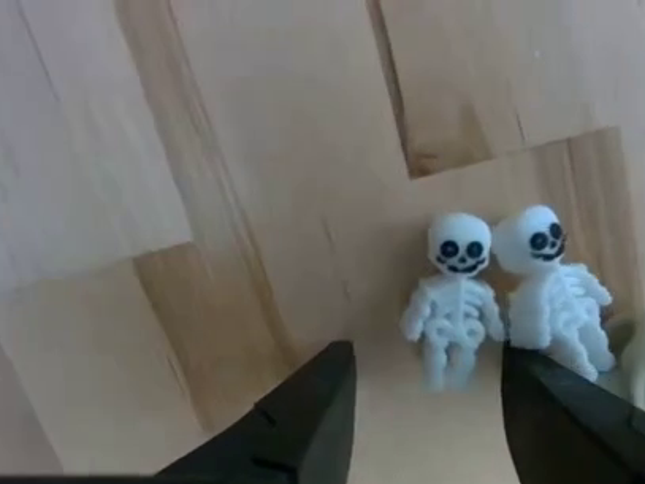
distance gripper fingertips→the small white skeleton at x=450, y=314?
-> 15 mm
